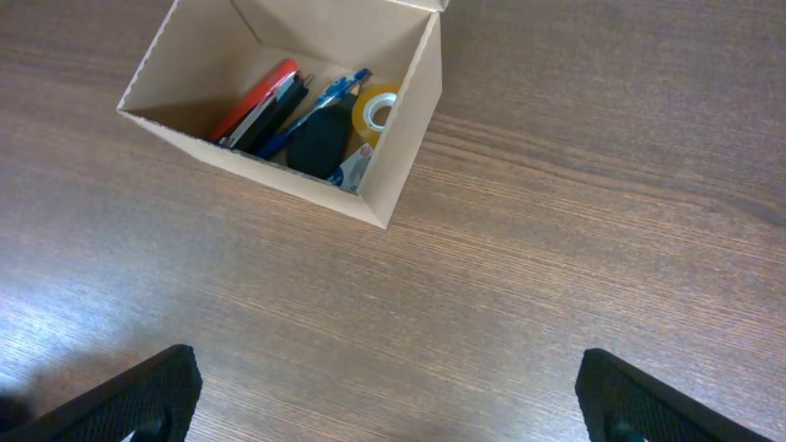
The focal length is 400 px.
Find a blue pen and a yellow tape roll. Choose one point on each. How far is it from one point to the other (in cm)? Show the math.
Blue pen: pixel (345, 85), depth ≈ 35.6 cm
Yellow tape roll: pixel (377, 98), depth ≈ 34.1 cm
Gap across the image ≈ 3.3 cm
Depth gap = 35.6 - 34.1 = 1.5 cm
Straight-line distance = √(gap across the image² + depth gap²) = √(3.3² + 1.5²) = 3.6 cm
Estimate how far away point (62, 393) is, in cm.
34.8
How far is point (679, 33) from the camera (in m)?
0.33
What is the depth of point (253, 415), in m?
0.32
